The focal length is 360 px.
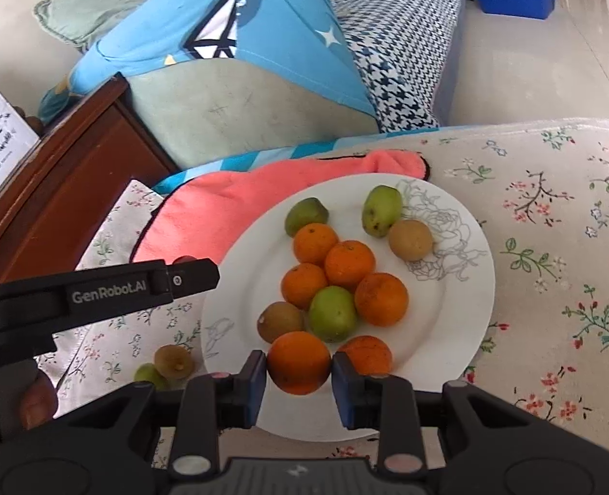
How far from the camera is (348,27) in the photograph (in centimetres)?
45.5

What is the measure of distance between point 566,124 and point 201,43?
0.377 meters

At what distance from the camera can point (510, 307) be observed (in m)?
0.187

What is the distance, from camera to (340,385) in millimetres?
106

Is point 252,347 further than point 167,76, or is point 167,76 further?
point 167,76

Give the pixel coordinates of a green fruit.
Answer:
(147, 375)

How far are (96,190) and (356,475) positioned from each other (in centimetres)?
48.4

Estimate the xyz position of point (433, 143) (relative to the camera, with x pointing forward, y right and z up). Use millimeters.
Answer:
(308, 119, 98)

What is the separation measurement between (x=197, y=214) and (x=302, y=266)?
157 mm

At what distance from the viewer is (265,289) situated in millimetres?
270

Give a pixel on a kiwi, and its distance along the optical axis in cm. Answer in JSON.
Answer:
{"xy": [174, 361], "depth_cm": 24.1}

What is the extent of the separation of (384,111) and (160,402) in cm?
43.7

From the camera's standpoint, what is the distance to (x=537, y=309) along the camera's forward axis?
0.179 m

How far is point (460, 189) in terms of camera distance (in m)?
0.262

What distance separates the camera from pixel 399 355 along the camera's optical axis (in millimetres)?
193

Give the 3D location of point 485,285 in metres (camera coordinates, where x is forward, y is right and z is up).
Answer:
(0.188, 0.105, -0.020)

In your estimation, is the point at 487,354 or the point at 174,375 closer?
the point at 487,354

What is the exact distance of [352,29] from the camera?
0.452 meters

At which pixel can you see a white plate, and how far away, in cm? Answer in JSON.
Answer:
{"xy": [461, 327], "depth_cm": 18.1}
